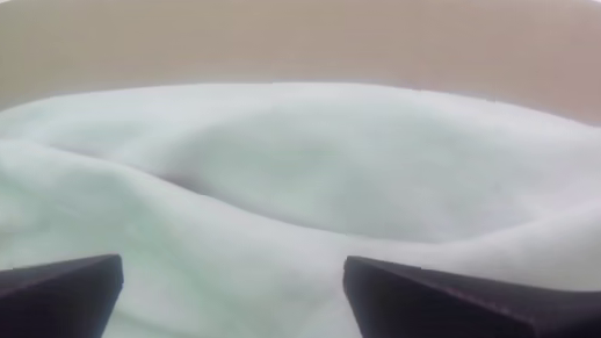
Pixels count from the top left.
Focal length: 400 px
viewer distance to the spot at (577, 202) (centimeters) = 13.1
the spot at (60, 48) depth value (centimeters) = 29.1
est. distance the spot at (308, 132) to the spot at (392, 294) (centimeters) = 8.9
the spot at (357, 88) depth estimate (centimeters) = 16.9
